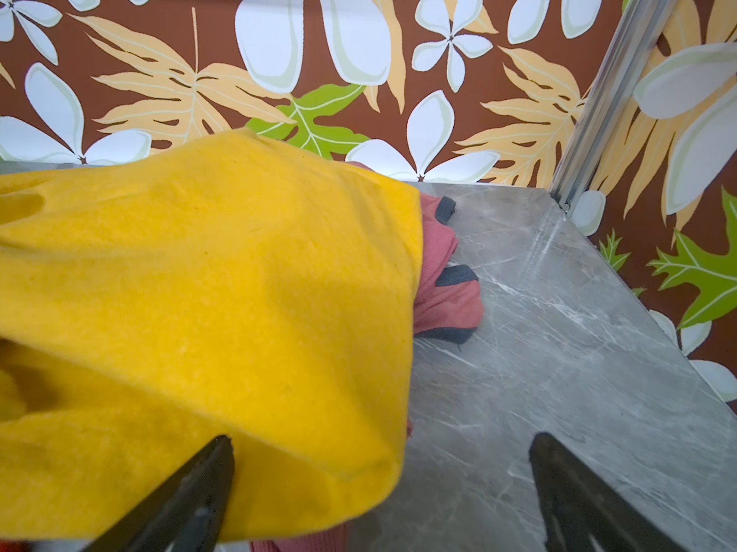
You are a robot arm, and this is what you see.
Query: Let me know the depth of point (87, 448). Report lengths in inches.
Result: 3.4 inches.
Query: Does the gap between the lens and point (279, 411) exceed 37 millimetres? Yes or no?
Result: Yes.
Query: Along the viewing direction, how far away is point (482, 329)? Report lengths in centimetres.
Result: 25.3 centimetres.
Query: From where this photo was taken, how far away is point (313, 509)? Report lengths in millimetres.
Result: 87 millimetres.
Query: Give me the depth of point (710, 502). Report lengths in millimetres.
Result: 169 millimetres.
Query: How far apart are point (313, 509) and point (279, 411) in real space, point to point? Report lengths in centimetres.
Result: 3.1 centimetres.
